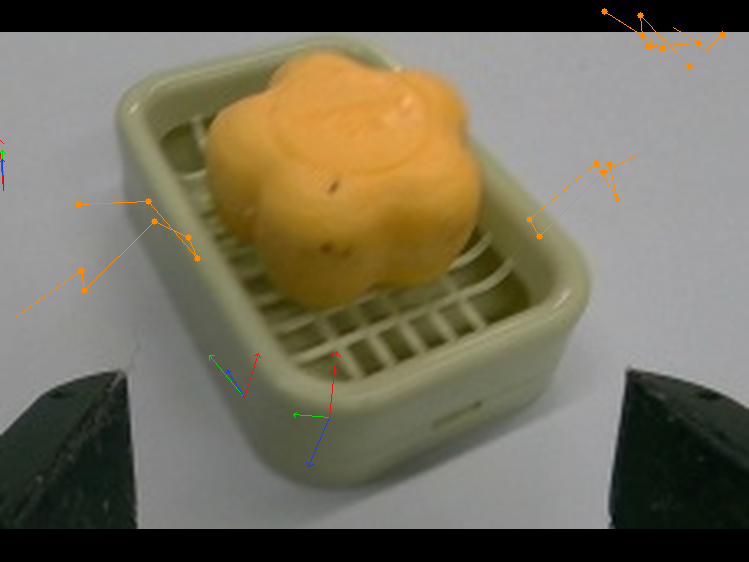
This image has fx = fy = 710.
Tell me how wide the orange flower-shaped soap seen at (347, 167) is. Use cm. about 5.9 centimeters
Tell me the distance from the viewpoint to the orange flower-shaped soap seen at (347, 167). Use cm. about 15.0 centimeters
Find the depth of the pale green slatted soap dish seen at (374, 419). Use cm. about 14.8 centimeters
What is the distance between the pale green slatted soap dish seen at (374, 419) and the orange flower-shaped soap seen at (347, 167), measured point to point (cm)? about 5.4 centimeters
